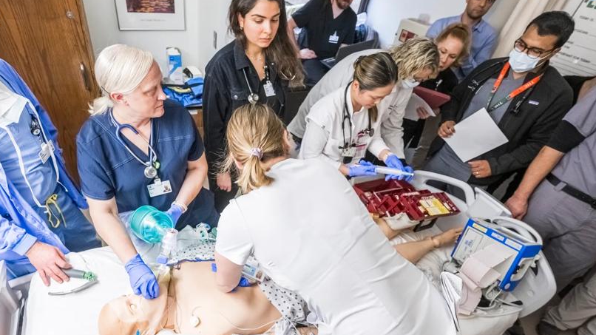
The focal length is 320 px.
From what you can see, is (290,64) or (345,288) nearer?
(345,288)

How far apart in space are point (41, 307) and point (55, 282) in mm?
99

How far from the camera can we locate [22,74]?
1.79 m

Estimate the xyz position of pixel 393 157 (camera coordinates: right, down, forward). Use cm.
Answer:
(55, -6, 196)

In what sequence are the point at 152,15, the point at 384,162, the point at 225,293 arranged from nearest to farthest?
1. the point at 225,293
2. the point at 384,162
3. the point at 152,15

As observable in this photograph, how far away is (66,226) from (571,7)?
410 cm

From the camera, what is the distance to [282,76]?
187cm

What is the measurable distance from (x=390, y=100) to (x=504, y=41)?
1851 millimetres

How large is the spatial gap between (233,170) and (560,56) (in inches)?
122

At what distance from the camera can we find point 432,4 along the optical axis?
364 cm

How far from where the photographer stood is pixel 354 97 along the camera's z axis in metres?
1.70

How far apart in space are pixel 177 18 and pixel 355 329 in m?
2.80

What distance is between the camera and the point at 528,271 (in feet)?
5.49

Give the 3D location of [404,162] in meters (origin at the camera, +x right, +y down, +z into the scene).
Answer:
(0.80, -0.05, 2.57)

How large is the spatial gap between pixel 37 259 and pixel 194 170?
726mm

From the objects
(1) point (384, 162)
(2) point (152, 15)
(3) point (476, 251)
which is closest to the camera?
(3) point (476, 251)

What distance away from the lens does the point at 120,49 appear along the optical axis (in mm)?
1100

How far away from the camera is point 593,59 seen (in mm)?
2851

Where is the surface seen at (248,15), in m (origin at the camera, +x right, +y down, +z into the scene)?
(-0.26, -0.78, 1.55)

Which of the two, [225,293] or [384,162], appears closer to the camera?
[225,293]

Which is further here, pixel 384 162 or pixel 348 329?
pixel 384 162

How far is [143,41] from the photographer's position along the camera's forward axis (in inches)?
105

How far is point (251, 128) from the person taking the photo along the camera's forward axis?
1039mm
